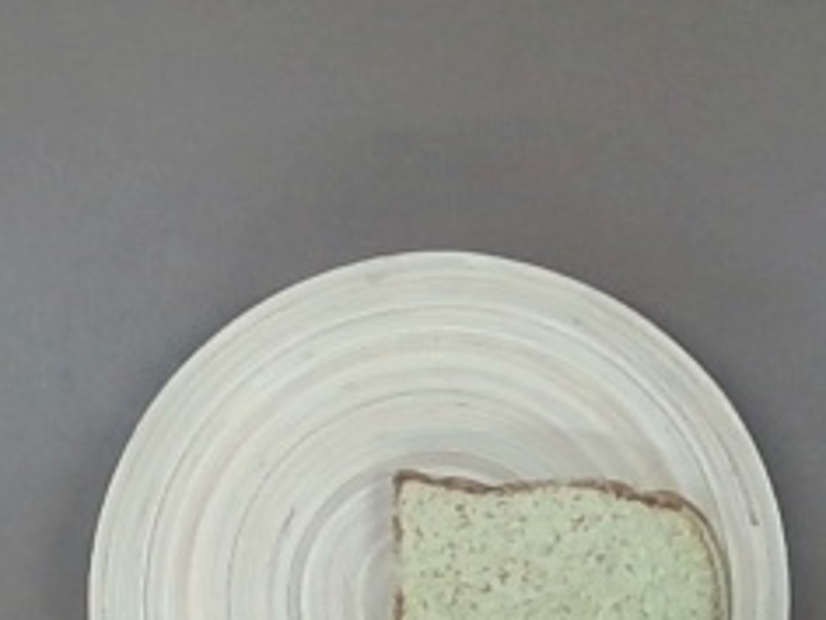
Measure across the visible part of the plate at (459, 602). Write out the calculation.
Real size ≈ 30.3 cm
Opposite edges: (89, 602), (789, 602)
Size in pixels = 789 - 89 = 700 px
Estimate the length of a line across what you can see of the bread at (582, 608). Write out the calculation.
Real size ≈ 14.1 cm
Opposite edges: (395, 605), (724, 611)
Size in pixels = √((724 - 395)² + (611 - 605)²) = 329 px
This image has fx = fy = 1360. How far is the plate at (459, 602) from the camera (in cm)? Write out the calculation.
Distance from the camera = focal length · real size / size in pixels = 1360 · 30.3 / 700 = 58.9 cm
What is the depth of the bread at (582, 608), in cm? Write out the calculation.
Distance from the camera = focal length · real size / size in pixels = 1360 · 14.1 / 329 = 58.3 cm
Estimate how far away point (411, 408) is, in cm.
60.2
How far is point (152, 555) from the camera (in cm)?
59.8
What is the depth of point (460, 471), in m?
0.61
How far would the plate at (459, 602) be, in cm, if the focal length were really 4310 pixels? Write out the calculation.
Distance from the camera = focal length · real size / size in pixels = 4310 · 30.3 / 700 = 186.6 cm
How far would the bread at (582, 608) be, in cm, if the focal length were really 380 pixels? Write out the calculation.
Distance from the camera = focal length · real size / size in pixels = 380 · 14.1 / 329 = 16.3 cm
